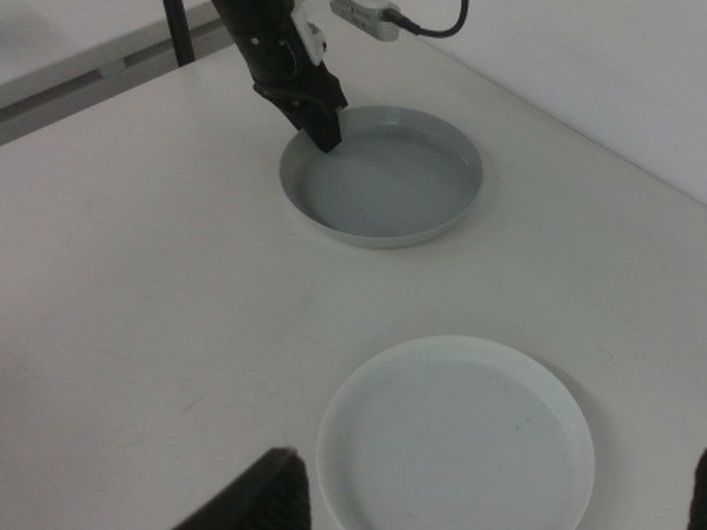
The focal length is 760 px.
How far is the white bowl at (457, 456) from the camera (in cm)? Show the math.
Physical size ≈ 18.9 cm
Edges: (315, 462), (595, 462)
Size in the image = 595 - 315 = 280 px
Depth = focal length · physical size / size in the image = 760 · 18.9 / 280 = 51.3 cm
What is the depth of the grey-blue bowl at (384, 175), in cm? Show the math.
Physical size ≈ 18.3 cm
Edges: (280, 176), (482, 176)
Size in the image = 482 - 280 = 202 px
Depth = focal length · physical size / size in the image = 760 · 18.3 / 202 = 68.9 cm
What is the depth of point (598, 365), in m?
0.590
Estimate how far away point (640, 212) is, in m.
0.698
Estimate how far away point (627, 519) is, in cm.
51.2
